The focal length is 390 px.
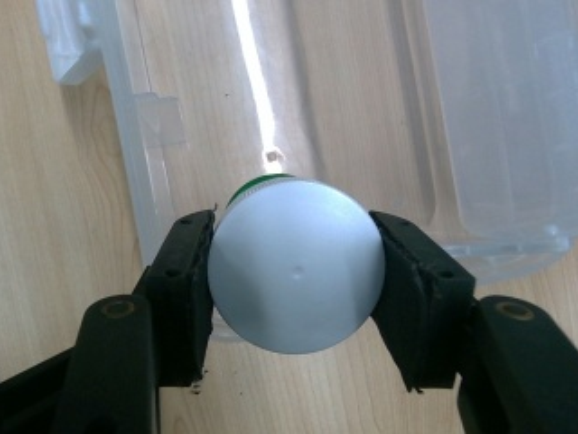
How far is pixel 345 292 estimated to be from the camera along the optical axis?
8.6 cm

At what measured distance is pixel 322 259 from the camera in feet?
0.278

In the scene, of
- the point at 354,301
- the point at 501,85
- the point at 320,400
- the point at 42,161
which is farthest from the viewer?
the point at 501,85

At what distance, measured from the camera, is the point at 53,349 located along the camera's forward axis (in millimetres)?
230

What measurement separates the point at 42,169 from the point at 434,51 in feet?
0.888

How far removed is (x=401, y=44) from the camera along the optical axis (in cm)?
27.5

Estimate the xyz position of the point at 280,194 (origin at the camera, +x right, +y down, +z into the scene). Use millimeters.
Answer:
(-2, -5, 84)

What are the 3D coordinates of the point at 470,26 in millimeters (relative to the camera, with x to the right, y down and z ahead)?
(127, -134, 286)

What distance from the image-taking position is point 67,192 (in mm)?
231

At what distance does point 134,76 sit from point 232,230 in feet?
0.651

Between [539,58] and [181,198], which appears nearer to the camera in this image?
[181,198]

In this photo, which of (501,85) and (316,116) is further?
(501,85)

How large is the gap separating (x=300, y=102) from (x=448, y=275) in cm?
20.7

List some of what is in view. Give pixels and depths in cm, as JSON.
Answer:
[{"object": "white bottle", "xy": [293, 275], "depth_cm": 8.4}]

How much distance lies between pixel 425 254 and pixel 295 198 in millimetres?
28

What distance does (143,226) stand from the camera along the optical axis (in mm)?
241

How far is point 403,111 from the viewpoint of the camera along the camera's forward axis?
276mm

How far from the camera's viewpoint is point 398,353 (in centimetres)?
8.2
